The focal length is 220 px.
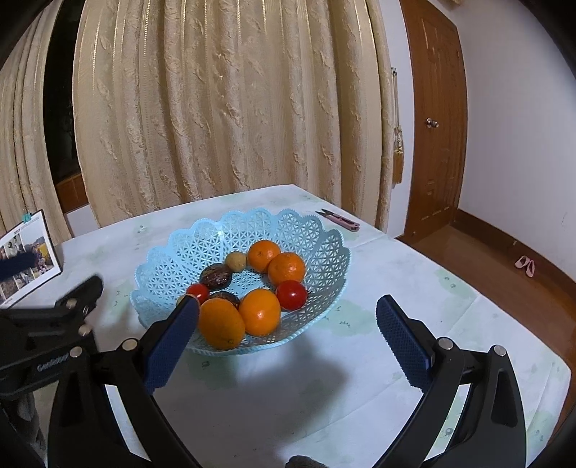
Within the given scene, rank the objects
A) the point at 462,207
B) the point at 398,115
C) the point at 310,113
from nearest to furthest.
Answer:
the point at 310,113
the point at 398,115
the point at 462,207

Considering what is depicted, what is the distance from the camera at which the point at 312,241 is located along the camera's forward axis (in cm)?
25.6

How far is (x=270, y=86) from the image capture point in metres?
0.644

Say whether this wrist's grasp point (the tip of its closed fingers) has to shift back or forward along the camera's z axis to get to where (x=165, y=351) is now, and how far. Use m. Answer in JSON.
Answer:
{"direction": "back", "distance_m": 0.063}

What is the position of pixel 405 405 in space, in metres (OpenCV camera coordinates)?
(0.087, 0.123, 0.108)

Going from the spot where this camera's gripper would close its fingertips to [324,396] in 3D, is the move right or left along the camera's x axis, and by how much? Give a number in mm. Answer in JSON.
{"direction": "right", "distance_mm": 27}

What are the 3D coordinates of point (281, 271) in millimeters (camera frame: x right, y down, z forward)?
(-4, 35, 216)

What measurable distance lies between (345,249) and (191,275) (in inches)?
7.04

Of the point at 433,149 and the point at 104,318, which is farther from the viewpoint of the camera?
the point at 433,149

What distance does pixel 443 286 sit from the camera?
8.17 inches

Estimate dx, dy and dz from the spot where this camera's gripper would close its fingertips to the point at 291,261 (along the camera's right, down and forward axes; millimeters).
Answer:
(4, -11, 91)

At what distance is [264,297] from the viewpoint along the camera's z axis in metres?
0.179

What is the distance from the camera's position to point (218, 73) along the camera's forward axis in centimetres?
50.9

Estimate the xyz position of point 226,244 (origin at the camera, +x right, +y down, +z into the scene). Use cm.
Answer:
(-7.8, 1.1, 28.8)

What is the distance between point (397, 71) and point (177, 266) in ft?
4.480

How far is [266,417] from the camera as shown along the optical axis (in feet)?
0.384

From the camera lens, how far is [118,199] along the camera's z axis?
568mm

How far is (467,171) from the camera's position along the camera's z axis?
5.091 feet

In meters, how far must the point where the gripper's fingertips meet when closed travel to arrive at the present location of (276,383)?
0.077

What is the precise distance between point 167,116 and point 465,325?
835 millimetres

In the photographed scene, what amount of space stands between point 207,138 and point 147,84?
11.71 inches

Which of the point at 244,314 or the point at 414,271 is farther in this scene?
the point at 414,271

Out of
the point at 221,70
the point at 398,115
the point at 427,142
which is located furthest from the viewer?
the point at 427,142

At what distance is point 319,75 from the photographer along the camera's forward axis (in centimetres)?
63.7

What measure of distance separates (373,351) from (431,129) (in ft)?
5.257

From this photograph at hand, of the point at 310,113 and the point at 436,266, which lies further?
the point at 310,113

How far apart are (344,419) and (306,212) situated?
0.349 m
